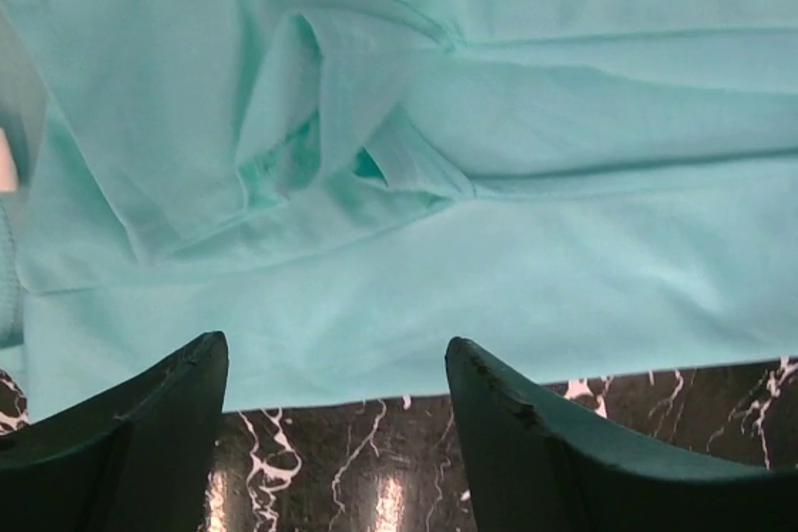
Euclidean distance to the teal cloth at (x=346, y=153) from fingertips ... 8.6 centimetres
